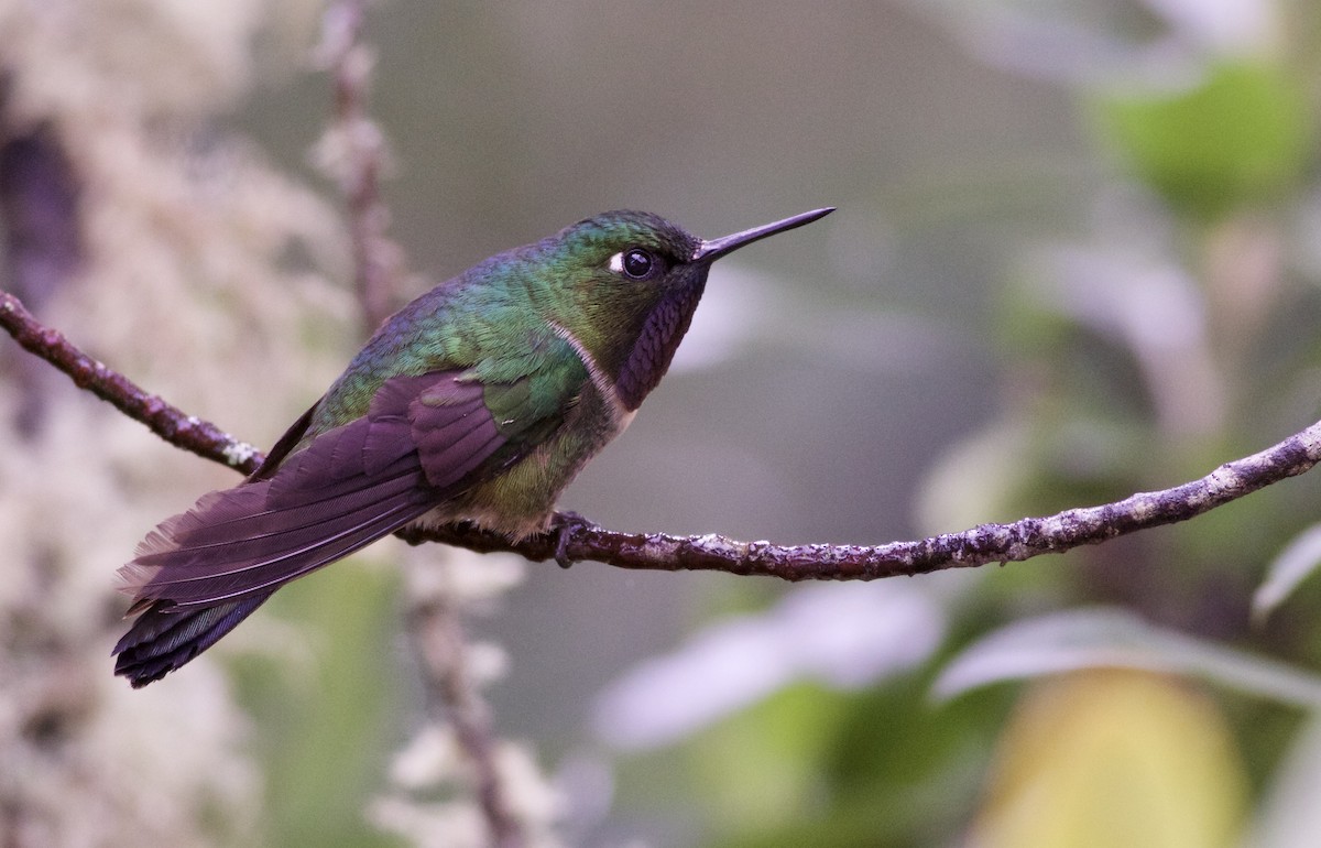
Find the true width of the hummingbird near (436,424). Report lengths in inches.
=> 1.2 inches
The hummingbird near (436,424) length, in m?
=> 0.100 metres
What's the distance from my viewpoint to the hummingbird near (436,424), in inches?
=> 9.0 inches
